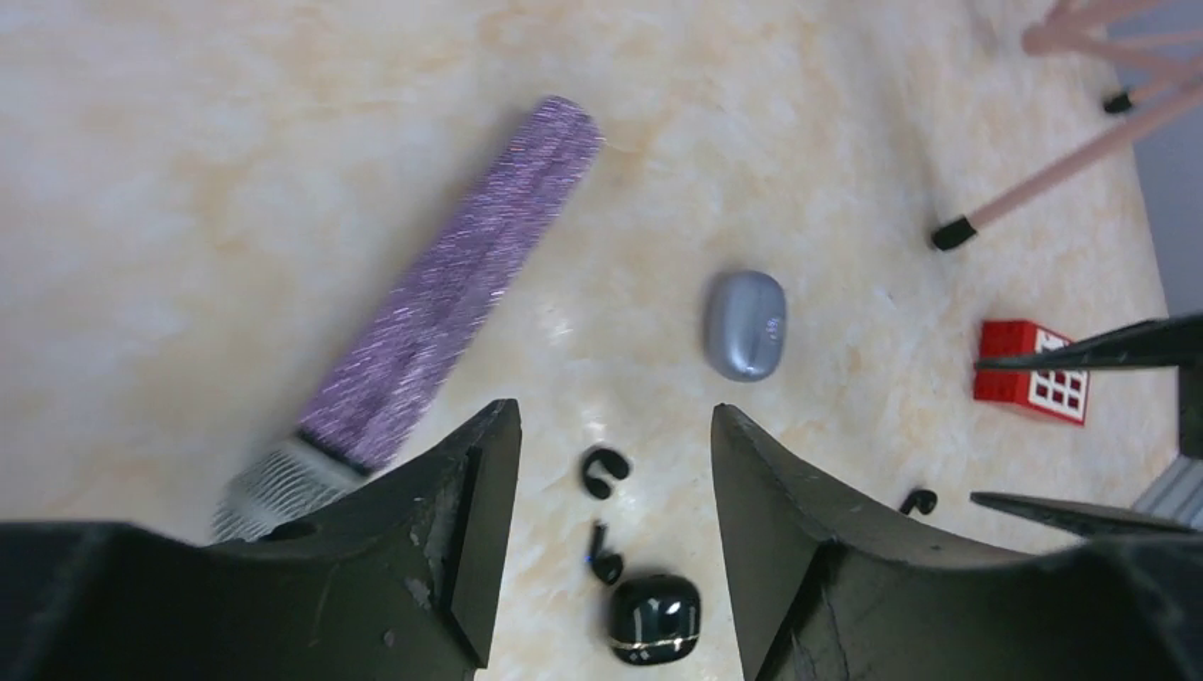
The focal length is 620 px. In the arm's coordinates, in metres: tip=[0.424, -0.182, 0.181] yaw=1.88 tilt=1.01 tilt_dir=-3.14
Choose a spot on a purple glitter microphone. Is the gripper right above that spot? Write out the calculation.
Purple glitter microphone: pixel (369, 403)
Where the gripper would land: (465, 402)
Offset right in the image ≈ -0.046 m
Offset up in the image ≈ 0.001 m
Image right, in the arm's axes = (cos(yaw), sin(yaw)) = (cos(1.88), sin(1.88)) = (-0.304, 0.953)
Image up, in the arm's axes = (-sin(yaw), cos(yaw)) = (-0.953, -0.304)
Move = offset right · image right + offset up · image up = -0.046 · (-0.304, 0.953) + 0.001 · (-0.953, -0.304) = (0.013, -0.044) m
New position = tip + move = (0.424, -0.182) + (0.013, -0.044) = (0.437, -0.226) m
Length of the move = √(0.013² + (-0.044)²) = 0.046 m
Lined up (within 0.02 m)? 0.046 ≥ 0.02, so no
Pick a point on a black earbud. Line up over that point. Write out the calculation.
Black earbud: pixel (603, 457)
Where the gripper would land: (465, 402)
Offset right in the image ≈ 0.072 m
Offset up in the image ≈ -0.029 m
Image right, in the arm's axes = (cos(yaw), sin(yaw)) = (cos(1.88), sin(1.88)) = (-0.304, 0.953)
Image up, in the arm's axes = (-sin(yaw), cos(yaw)) = (-0.953, -0.304)
Move = offset right · image right + offset up · image up = 0.072 · (-0.304, 0.953) + (-0.029) · (-0.953, -0.304) = (0.006, 0.077) m
New position = tip + move = (0.424, -0.182) + (0.006, 0.077) = (0.430, -0.105) m
Length of the move = √(0.006² + 0.077²) = 0.077 m
Lined up before moving (within 0.02 m)? 0.077 ≥ 0.02, so no
